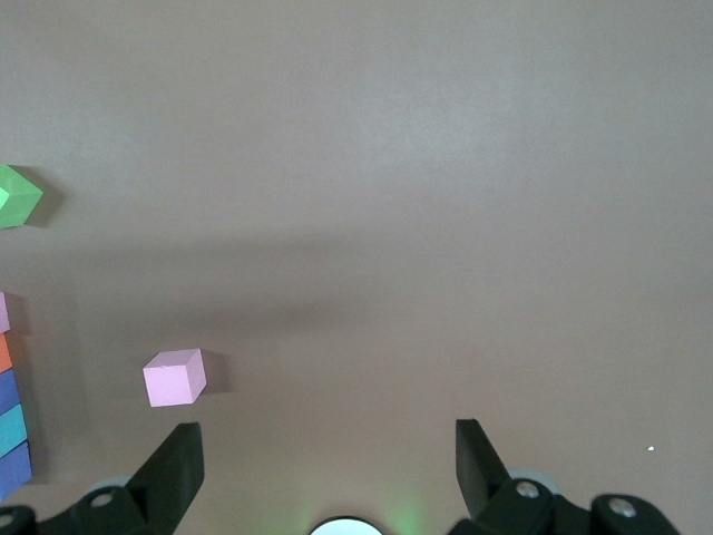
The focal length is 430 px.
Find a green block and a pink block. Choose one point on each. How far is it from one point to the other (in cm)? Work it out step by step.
Green block: pixel (20, 195), depth ≈ 55.7 cm
Pink block: pixel (174, 376), depth ≈ 59.0 cm
Difference across the image ≈ 30.7 cm
Depth difference = 59.0 - 55.7 = 3.3 cm
Distance = √(difference across the image² + depth difference²) = √(30.7² + 3.3²) = 30.9 cm
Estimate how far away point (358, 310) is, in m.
0.637
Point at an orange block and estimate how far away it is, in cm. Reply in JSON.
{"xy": [6, 362], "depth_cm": 64.6}
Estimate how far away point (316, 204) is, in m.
0.606
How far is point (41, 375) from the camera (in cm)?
66.5
